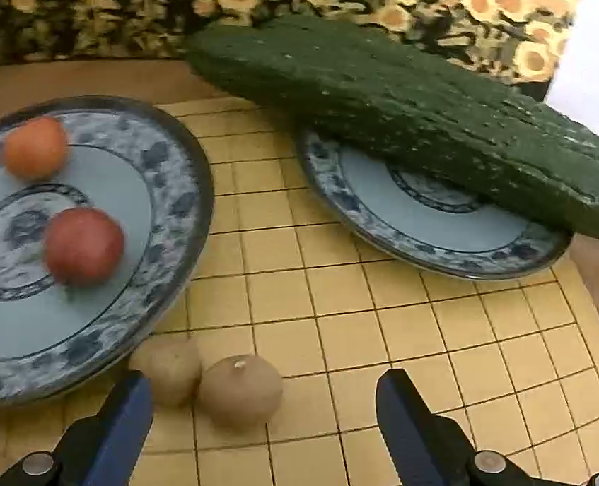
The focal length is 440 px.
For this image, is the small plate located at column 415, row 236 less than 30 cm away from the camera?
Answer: Yes.
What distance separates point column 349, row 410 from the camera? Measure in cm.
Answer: 14.0 cm.
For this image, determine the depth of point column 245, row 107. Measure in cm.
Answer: 24.3 cm.
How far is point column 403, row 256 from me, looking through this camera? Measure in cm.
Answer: 16.4 cm.
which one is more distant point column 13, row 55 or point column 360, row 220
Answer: Point column 13, row 55.
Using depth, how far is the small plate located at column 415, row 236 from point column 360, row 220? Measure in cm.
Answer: 2.6 cm.
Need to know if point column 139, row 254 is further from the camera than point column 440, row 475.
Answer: Yes.
